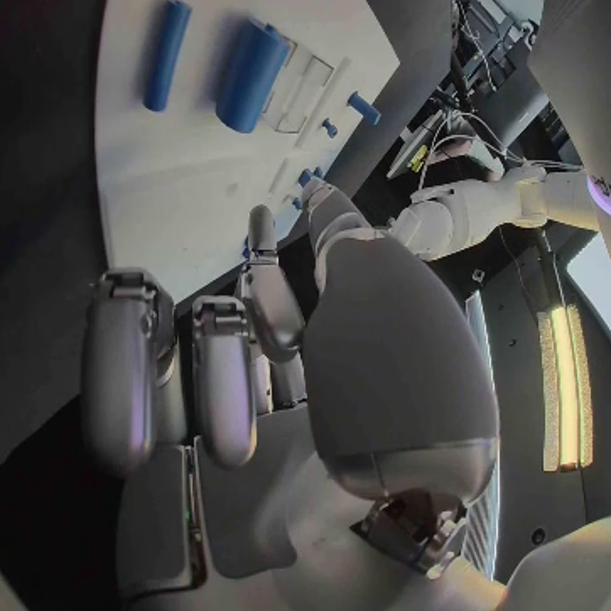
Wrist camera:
**Question:** I need to know which is nearer the camera, the surface at 292,76 or the surface at 461,97.
**Answer:** surface at 292,76

**Question:** I need to know which is nearer the camera, the surface at 213,51 or the surface at 375,26.
**Answer:** surface at 213,51

**Question:** I need to know which is nearer the camera, the surface at 205,181 or the surface at 208,108.
**Answer:** surface at 208,108

**Question:** Tell me the distance between the surface at 375,26 and the surface at 213,51. Measure in m. Just the number.
**Answer:** 0.189

**Question:** depth from camera for the surface at 328,90
Measure in m. Just the number.
**Answer:** 0.201

**Question:** How far is the surface at 205,181 away from the surface at 208,108? Measure in m. Just the number.
**Answer:** 0.064

